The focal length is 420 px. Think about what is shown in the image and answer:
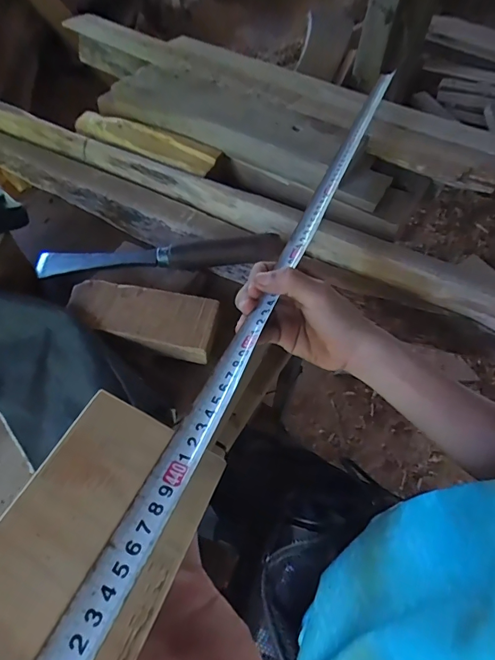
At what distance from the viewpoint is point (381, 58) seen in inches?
84.26

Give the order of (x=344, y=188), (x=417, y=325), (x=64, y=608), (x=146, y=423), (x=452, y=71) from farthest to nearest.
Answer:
(x=452, y=71)
(x=344, y=188)
(x=417, y=325)
(x=146, y=423)
(x=64, y=608)

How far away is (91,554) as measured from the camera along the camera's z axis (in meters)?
0.193

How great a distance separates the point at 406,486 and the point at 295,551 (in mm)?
840

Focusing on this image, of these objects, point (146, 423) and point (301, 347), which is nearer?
point (146, 423)

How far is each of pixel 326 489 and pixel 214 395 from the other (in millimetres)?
335

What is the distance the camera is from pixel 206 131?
0.519m

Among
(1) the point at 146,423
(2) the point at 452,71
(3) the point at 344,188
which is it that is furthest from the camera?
(2) the point at 452,71

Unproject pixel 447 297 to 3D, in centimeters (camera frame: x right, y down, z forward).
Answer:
(20.2, -3.2, 42.4)

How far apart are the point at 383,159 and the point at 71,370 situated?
0.432 m

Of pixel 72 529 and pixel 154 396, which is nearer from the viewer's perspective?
pixel 72 529

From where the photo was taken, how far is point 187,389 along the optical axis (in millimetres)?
392

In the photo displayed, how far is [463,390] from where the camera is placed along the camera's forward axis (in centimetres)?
33.7

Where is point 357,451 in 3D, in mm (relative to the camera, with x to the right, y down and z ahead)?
(297, 325, 1130)

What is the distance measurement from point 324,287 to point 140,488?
7.03 inches

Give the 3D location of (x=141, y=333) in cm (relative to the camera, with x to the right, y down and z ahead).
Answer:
(-9.5, 0.4, 37.6)

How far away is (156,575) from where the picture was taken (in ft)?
0.665

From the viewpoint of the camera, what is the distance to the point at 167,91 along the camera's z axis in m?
0.541

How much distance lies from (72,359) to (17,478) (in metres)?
0.101

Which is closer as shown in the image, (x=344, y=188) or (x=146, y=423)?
(x=146, y=423)

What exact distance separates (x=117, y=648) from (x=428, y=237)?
1.623 metres

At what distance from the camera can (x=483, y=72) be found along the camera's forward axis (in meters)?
2.195

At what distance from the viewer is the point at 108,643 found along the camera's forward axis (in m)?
0.183
